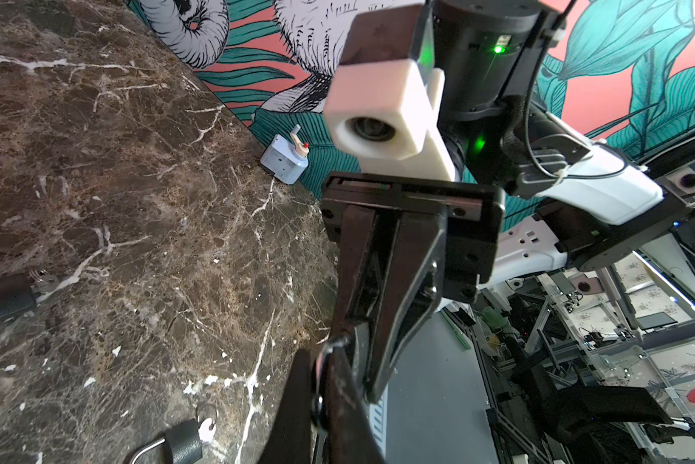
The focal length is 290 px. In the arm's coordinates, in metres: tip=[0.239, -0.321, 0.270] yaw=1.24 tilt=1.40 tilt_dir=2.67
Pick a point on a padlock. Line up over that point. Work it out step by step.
Padlock: pixel (4, 296)
Going straight down, the gripper lands at: (315, 365)
Gap right in the picture: about -0.122 m
Gap up in the picture: about 0.094 m
Picture right, in the arm's axes = (cos(yaw), sin(yaw)) = (cos(1.24), sin(1.24)) = (0.325, 0.946)
Picture up, in the arm's axes = (-sin(yaw), cos(yaw)) = (-0.946, 0.325)
Move = gap right * picture right + gap up * picture up = -0.122 * (0.325, 0.946) + 0.094 * (-0.946, 0.325) = (-0.129, -0.085) m
Goal = tip + move = (0.239, -0.321) + (-0.129, -0.085) = (0.110, -0.406) m
Length of the move = sqrt((-0.129)^2 + (-0.085)^2) = 0.154 m
Lined up already (within 0.02 m)? 0.154 >= 0.02, so no
